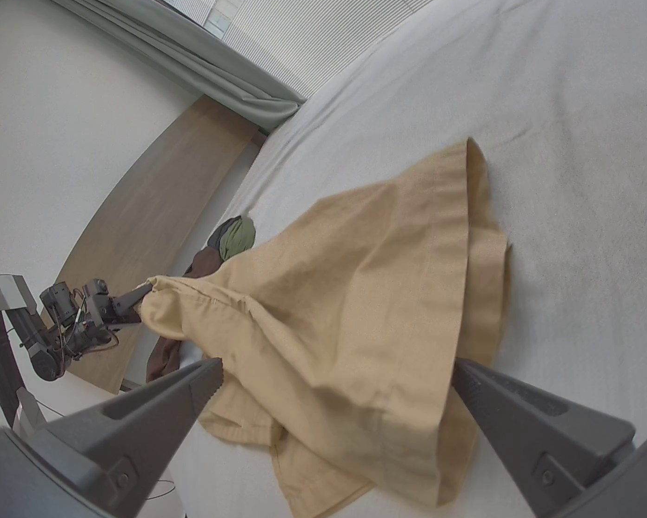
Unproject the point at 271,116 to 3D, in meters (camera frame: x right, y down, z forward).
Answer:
(-0.278, -0.740, 1.127)

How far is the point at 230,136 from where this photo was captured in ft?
3.898

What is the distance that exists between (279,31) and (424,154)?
1271 millimetres

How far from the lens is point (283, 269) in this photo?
8.46 inches

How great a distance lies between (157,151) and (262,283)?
113.7cm

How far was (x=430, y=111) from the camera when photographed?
0.732 ft

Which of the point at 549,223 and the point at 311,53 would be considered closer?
the point at 549,223

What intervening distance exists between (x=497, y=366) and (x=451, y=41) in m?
0.450

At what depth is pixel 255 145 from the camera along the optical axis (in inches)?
52.33

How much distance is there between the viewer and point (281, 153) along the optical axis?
2.415 feet

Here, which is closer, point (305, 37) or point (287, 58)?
point (305, 37)

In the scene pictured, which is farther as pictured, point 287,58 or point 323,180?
point 287,58

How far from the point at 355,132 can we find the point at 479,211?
0.968 ft

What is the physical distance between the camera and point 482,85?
175 millimetres

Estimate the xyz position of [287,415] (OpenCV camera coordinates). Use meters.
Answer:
(-0.025, 0.108, 0.151)

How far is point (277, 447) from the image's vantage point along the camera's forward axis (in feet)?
0.563

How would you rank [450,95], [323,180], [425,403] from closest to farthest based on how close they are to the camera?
[425,403] < [450,95] < [323,180]

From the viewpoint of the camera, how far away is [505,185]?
0.124 metres

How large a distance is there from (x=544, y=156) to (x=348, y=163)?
0.799ft

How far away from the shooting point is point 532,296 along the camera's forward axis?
3.59 inches

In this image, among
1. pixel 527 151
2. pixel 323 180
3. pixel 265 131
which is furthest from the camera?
pixel 265 131

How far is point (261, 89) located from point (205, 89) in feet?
0.996

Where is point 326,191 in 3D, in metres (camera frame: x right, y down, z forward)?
(0.004, -0.093, 0.324)
